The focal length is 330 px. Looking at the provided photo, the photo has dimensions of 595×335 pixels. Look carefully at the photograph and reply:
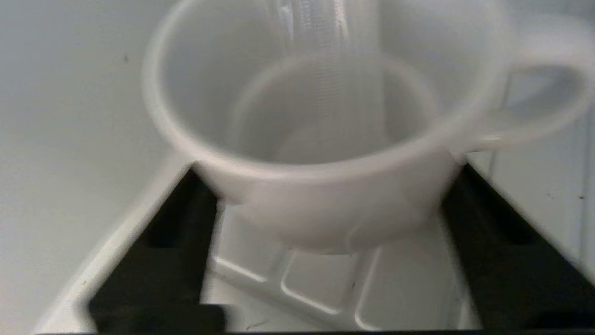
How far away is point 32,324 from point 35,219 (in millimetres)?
47

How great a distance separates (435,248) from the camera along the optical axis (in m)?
0.131

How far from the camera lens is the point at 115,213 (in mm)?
156

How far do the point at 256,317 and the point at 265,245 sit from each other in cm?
2.9

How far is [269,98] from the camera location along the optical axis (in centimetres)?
12.7

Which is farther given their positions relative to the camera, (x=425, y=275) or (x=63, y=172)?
(x=63, y=172)

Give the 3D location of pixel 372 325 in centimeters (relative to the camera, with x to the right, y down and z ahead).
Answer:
(2.8, 5.9, 12.2)

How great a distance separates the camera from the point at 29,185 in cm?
16.2

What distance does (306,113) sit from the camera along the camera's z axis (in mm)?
137

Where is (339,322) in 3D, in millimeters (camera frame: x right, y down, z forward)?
(16, 59, 125)

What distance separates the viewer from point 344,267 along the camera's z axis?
5.30 inches

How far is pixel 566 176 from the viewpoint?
132mm

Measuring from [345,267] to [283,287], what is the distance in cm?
2.6

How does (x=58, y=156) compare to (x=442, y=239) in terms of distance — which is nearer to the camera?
(x=442, y=239)

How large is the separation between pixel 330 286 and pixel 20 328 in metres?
0.128

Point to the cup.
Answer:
(324,133)

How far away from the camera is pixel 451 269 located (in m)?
0.126
